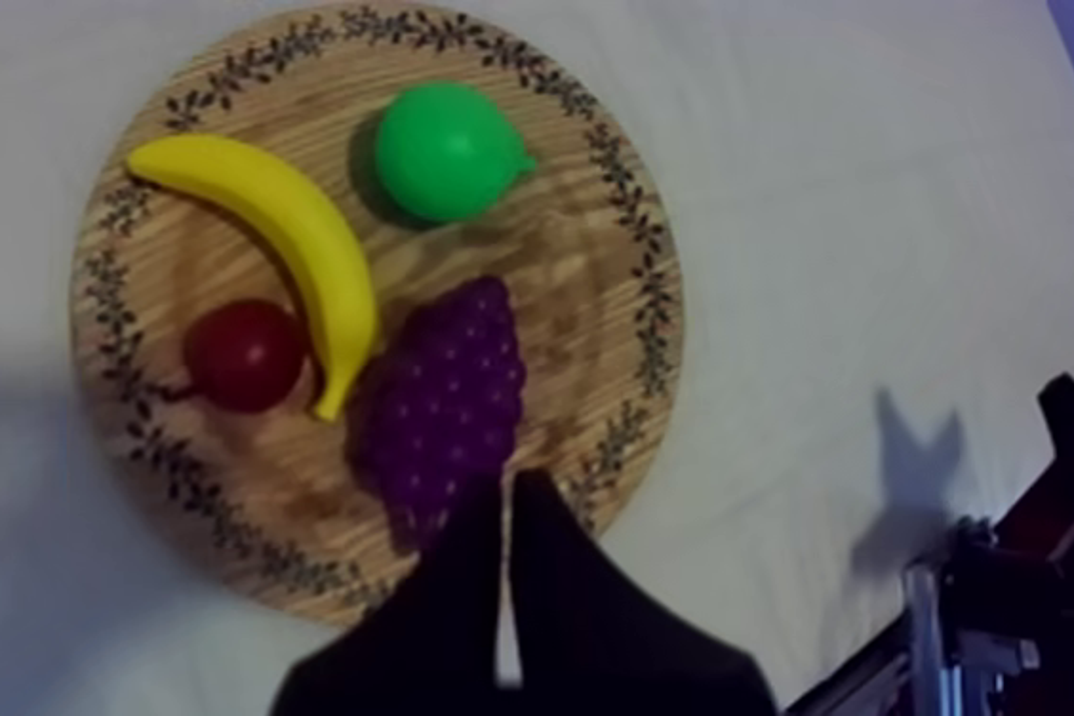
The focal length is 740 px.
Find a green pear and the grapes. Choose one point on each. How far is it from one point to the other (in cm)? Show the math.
Green pear: at (444, 151), depth: about 33.7 cm
Grapes: at (437, 400), depth: about 32.9 cm
Difference across the image: about 11.6 cm
Depth difference = 33.7 - 32.9 = 0.8 cm
Total distance = sqrt(difference across the image^2 + depth difference^2) = sqrt(11.6^2 + 0.8^2) = 11.6 cm
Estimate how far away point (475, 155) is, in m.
0.34
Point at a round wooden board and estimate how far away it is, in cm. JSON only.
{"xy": [591, 248], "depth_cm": 41.3}
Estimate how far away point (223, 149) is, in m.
0.32
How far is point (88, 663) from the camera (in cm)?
29.7
